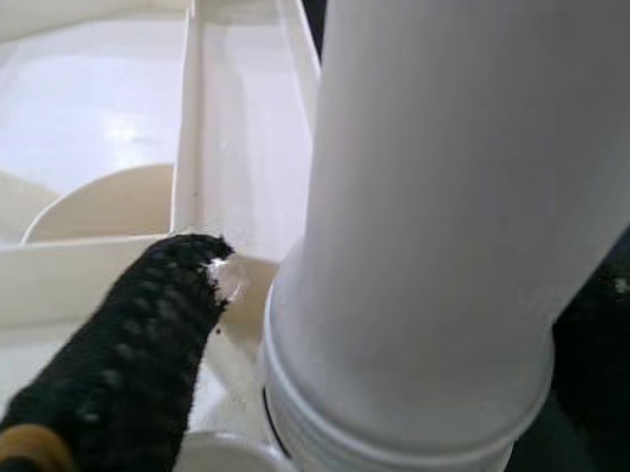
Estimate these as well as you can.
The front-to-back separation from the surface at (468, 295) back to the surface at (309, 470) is 0.023 m.
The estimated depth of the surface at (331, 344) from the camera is 0.069 m.
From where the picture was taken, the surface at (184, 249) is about 0.084 m away.
